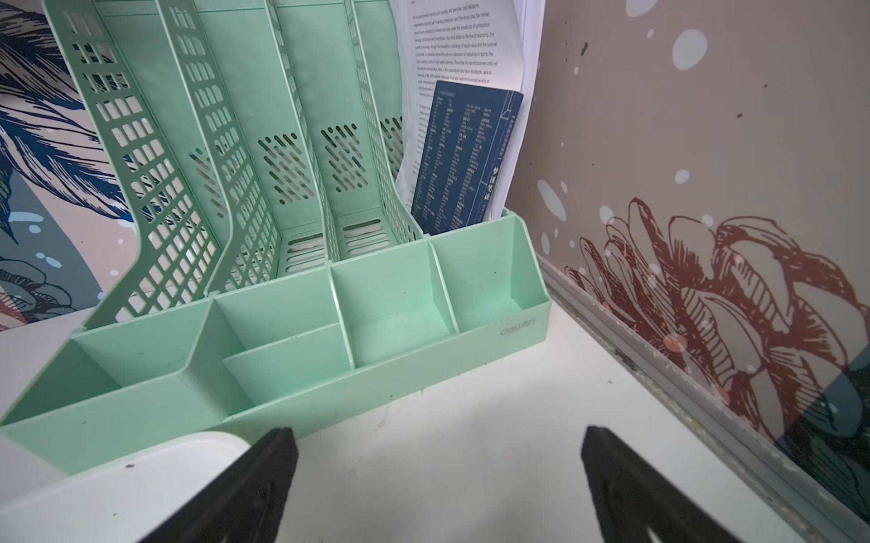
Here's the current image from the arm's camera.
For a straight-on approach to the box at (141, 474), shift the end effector 19.4 centimeters left and 11.6 centimeters down.
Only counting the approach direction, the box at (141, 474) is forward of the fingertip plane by 6.0 centimeters.
